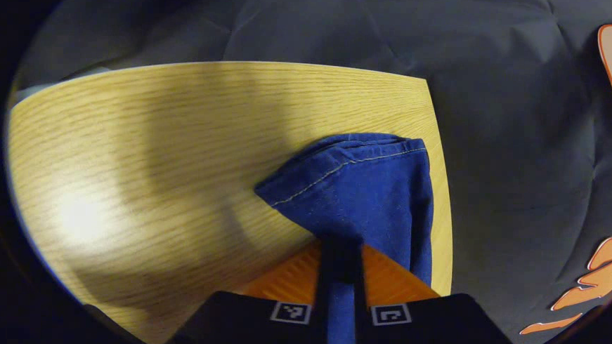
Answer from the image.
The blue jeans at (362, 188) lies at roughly 16.0 centimetres from the camera.
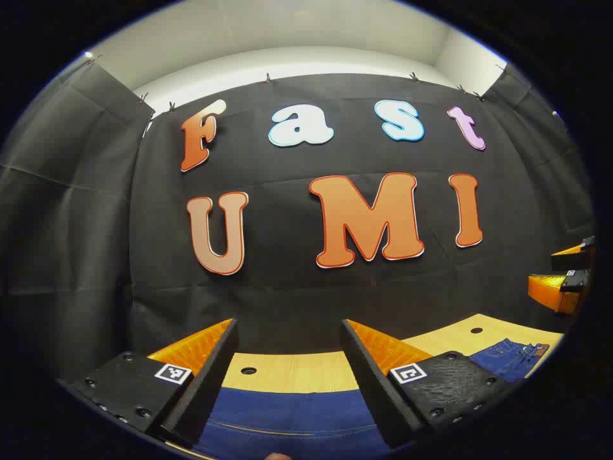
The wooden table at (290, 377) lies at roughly 49.4 centimetres from the camera.
